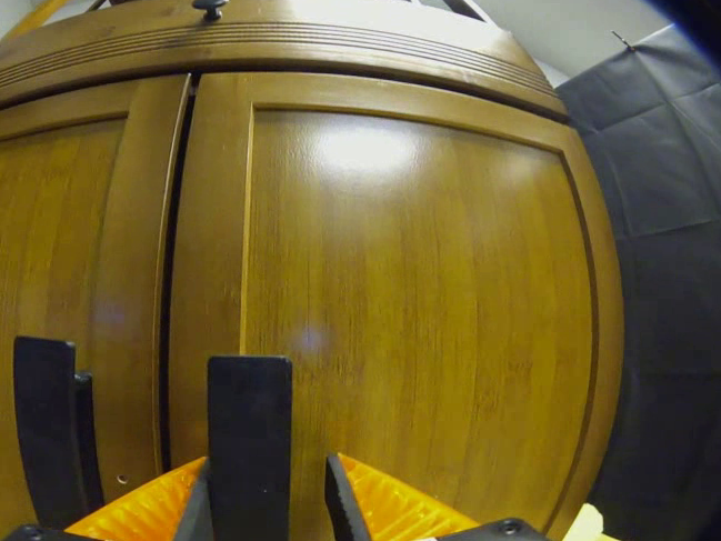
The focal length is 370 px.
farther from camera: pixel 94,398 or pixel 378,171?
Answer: pixel 378,171
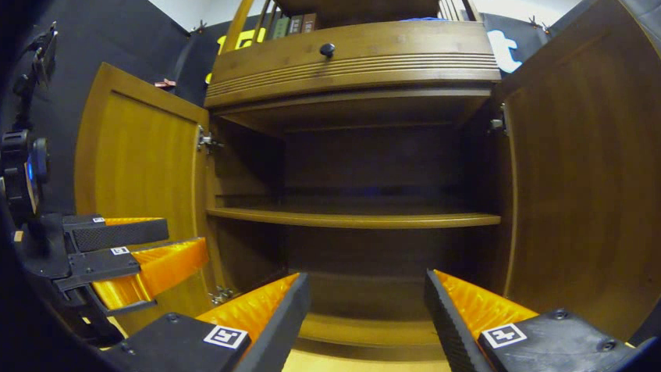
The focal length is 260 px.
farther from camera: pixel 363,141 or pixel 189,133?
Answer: pixel 363,141
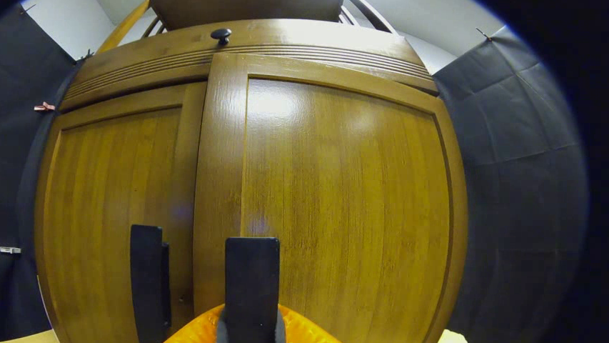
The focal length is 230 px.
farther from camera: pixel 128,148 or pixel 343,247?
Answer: pixel 128,148
